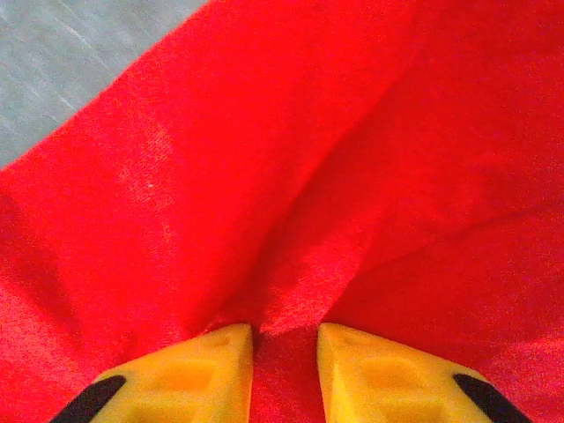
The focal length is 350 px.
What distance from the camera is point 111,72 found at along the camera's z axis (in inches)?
3.53

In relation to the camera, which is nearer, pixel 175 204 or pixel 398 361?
pixel 398 361

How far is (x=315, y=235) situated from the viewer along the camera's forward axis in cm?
8.6

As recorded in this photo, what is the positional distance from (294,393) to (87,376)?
0.203 feet

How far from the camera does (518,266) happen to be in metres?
0.08

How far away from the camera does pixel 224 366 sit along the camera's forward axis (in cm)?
6.8

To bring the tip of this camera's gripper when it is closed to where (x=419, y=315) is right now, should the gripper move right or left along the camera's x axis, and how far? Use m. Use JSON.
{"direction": "right", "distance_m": 0.033}

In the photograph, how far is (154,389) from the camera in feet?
0.20

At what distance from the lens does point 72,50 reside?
0.09m

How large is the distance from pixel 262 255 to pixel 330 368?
32 mm

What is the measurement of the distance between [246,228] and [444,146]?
5.1 centimetres

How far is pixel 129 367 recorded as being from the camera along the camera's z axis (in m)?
0.07

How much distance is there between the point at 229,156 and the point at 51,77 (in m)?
0.06

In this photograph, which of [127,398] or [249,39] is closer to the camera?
[127,398]

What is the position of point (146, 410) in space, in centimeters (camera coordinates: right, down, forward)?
(-2.4, 3.4, 5.8)

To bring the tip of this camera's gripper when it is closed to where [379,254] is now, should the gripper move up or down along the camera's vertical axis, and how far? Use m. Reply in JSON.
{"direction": "up", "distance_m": 0.024}

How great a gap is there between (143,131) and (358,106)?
5.5 centimetres

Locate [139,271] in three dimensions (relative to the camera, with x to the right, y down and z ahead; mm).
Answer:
(-41, 18, 96)

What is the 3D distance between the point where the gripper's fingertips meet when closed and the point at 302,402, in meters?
0.02

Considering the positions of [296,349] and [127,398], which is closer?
[127,398]

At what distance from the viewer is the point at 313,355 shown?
0.09m

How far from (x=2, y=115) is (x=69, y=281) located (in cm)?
5.2

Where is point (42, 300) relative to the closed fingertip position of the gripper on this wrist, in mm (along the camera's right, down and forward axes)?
(-71, -8, 6)

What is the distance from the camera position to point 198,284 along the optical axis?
0.305 ft

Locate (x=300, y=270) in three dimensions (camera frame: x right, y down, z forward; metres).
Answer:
(0.004, 0.016, 0.088)
